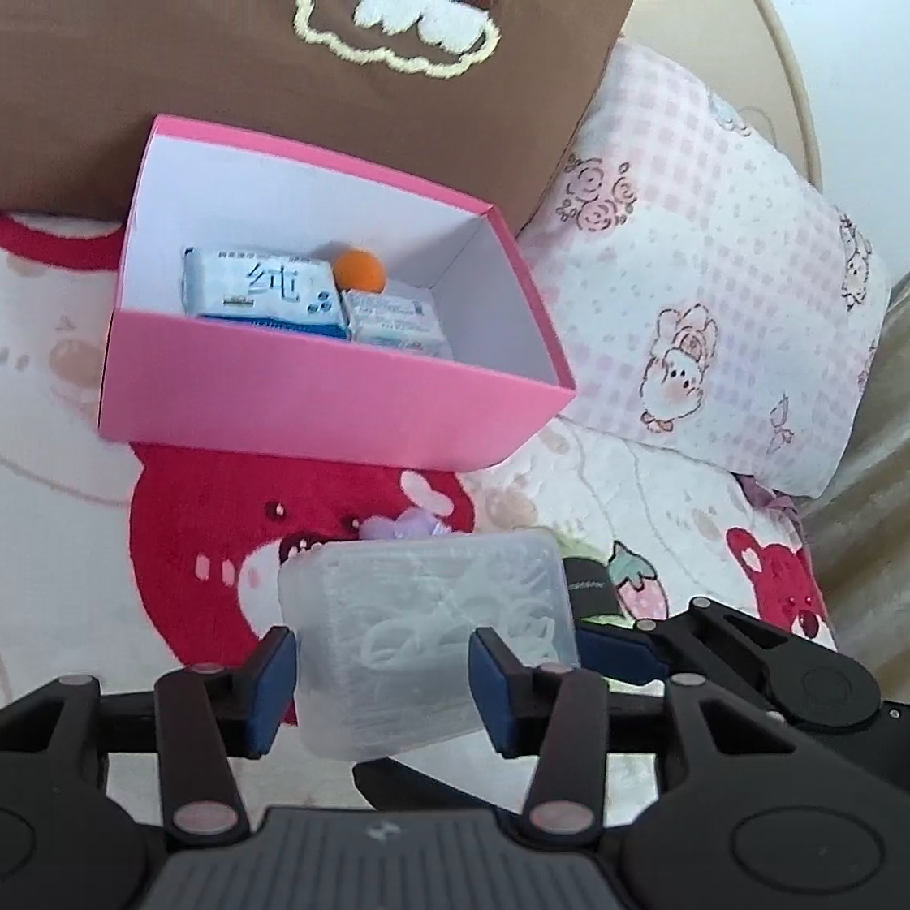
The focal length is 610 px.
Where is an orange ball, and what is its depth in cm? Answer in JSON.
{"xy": [360, 270], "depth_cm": 46.3}
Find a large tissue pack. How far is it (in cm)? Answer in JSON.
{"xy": [256, 293], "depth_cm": 41.7}
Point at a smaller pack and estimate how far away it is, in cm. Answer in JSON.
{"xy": [394, 321], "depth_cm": 46.6}
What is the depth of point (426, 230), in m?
0.477
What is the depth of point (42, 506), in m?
0.296
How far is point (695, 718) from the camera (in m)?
0.079
